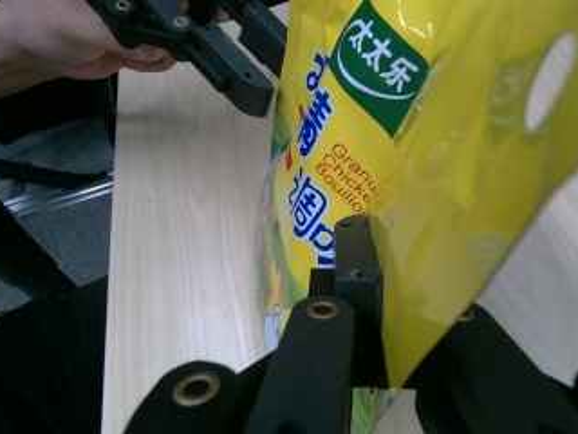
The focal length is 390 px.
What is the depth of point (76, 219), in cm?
120.2
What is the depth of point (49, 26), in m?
0.226
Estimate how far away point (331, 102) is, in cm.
11.2
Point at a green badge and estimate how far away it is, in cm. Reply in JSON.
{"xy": [378, 67], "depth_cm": 9.7}
